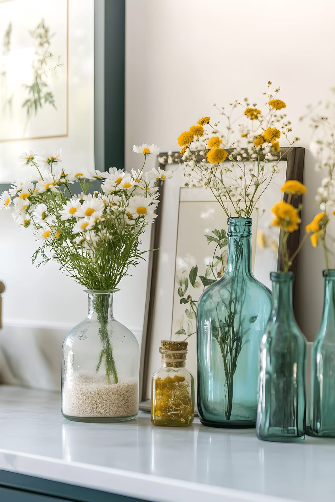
Operator: What is the real-world size of the wooden picture frame at 155,255 at its longest?
a. 17.4 inches
b. 4.3 inches
c. 8.7 inches
d. 2.1 inches
Robot: a.
Operator: What would you say the width of the small corked glass jar is?
a. 3.3 inches
b. 2.2 inches
Robot: b.
Operator: open gripper how much for the teal glass bottle at 231,336?
a. 5.0 inches
b. 3.2 inches
Robot: b.
Operator: is the wildflower bouquet at 239,150 thinner than 3 inches across
a. Yes
b. No
Robot: b.
Operator: Of the teal glass bottle at 231,336 and the small corked glass jar, name the bigger one.
a. the teal glass bottle
b. the small corked glass jar
Robot: a.
Operator: how big is the leaning picture frame at 198,249 lengthwise
a. 16.8 inches
b. 25.0 inches
c. 37.3 inches
Robot: a.
